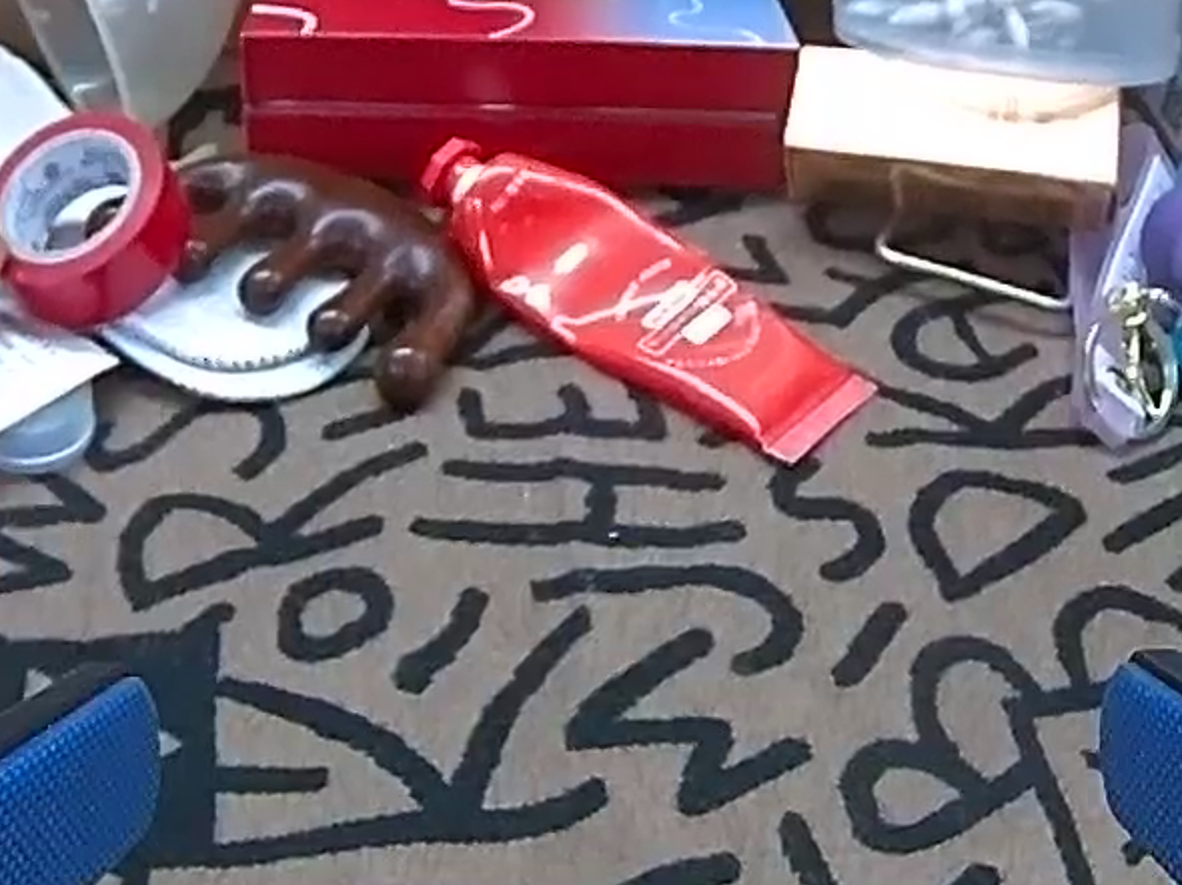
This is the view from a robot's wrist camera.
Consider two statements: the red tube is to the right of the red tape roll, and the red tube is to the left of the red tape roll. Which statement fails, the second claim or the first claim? the second claim
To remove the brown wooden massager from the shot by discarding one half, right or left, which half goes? left
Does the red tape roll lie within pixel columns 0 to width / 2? yes
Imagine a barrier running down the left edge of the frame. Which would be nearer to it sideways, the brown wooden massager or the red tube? the brown wooden massager
